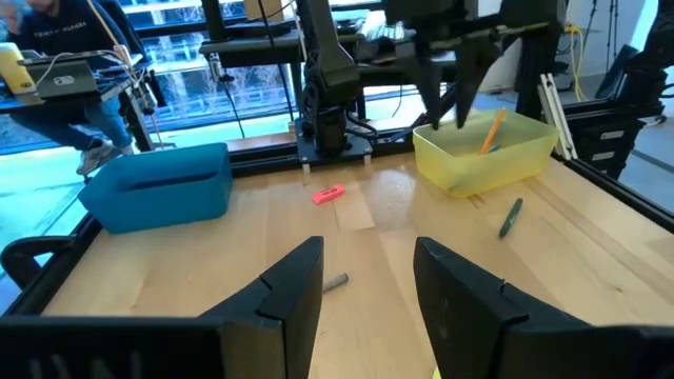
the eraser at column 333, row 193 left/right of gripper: left
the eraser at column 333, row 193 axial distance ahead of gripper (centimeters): 38
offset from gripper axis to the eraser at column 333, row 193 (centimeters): left: 2; down: 12
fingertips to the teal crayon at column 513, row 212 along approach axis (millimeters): 309
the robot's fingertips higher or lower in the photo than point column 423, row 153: lower
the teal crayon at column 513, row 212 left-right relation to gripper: right
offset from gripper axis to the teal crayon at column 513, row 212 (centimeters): right: 21; down: 12
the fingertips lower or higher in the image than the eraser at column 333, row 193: lower
